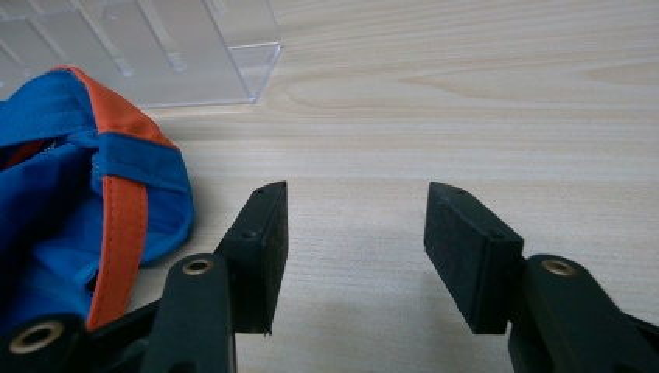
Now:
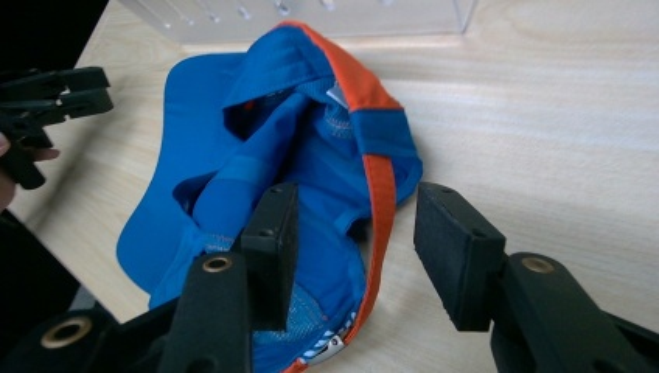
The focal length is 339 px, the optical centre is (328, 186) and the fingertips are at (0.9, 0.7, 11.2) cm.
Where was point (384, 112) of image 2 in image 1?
[148, 144]
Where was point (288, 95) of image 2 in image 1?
[58, 146]
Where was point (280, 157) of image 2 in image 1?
[28, 214]
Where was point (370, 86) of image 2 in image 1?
[136, 120]
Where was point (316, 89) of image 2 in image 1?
[88, 135]
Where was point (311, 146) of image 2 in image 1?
[87, 208]
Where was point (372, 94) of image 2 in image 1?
[134, 125]
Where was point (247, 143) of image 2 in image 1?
out of view
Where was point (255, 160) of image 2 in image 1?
out of view
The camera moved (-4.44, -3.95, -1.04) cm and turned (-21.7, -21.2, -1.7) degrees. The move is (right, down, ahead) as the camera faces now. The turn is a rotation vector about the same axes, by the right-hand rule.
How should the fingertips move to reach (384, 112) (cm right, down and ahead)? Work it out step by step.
Same point in image 1: (148, 144)
Lens distortion: small
Without the rotation = (148, 144) rotated by (21.7, 21.2, 1.7) degrees = (280, 9)
Parallax in x = 280 − 384 = -104 px
Pixels from centre = 280 − 328 = -48 px
Depth = (focal length × move right − pixels from centre × move ahead) / parallax = (339 × (-4.44) − (-48) × (-1.04)) / (-104) = (-1505.16 − 49.92) / (-104) = -1555.08 / (-104) = 15.0 cm
Right of the camera = (x − centre x) × depth / focal length = (384 − 328) × 15.0 / 339 = 2.5 cm
Down from the camera = (y − centre y) × depth / focal length = (112 − 186) × 15.0 / 339 = -3.3 cm
Offset = (right, down, depth) − fingertips = (2.5, -3.3, 15.0) − (0.9, 0.7, 11.2) = (1.6, -4.0, 3.8) cm
Between the fingers? no
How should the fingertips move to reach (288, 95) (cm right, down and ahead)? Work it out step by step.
Same point in image 1: (58, 146)
Lens distortion: small
Without the rotation = (58, 146) rotated by (21.7, 21.2, 1.7) degrees = (208, 18)
Parallax in x = 208 − 288 = -80 px
Pixels from centre = 208 − 328 = -120 px
Depth = (focal length × move right − pixels from centre × move ahead) / parallax = (339 × (-4.44) − (-120) × (-1.04)) / (-80) = (-1505.16 − 124.8) / (-80) = -1629.96 / (-80) = 20.4 cm
Right of the camera = (x − centre x) × depth / focal length = (288 − 328) × 20.4 / 339 = -2.4 cm
Down from the camera = (y − centre y) × depth / focal length = (95 − 186) × 20.4 / 339 = -5.5 cm
Offset = (right, down, depth) − fingertips = (-2.4, -5.5, 20.4) − (0.9, 0.7, 11.2) = (-3.3, -6.2, 9.2) cm
Between the fingers? no
